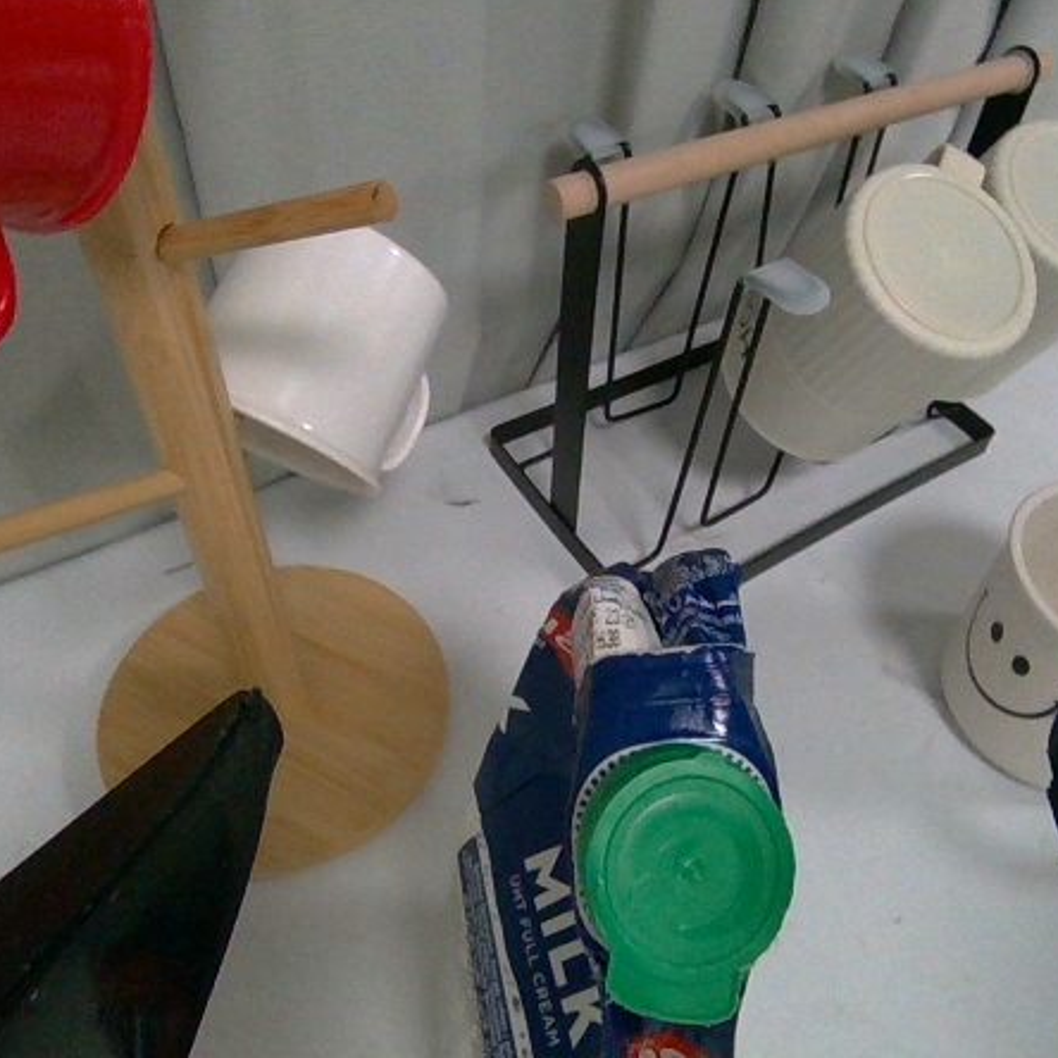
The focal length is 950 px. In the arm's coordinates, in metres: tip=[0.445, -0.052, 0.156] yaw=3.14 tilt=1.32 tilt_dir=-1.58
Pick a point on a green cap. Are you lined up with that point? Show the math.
Green cap: at (682, 868)
Where the gripper would land if it went straight down: (609, 859)
Error right in the image ~ 0.011 m
Error up in the image ~ -0.001 m
Image right, in the arm's axes = (cos(yaw), sin(yaw)) = (cos(3.14), sin(3.14)) = (-1.000, 0.002)
Image up, in the arm's axes = (-sin(yaw), cos(yaw)) = (-0.002, -1.000)
Move = error right * image right + error up * image up = 0.011 * (-1.000, 0.002) + (-0.001) * (-0.002, -1.000) = (-0.011, 0.001) m
Target = tip + move = (0.445, -0.052) + (-0.011, 0.001) = (0.434, -0.051) m
Length of the move = sqrt((-0.011)**2 + 0.001**2) = 0.011 m
Lined up (within 0.02 m)? 0.011 < 0.02, so yes
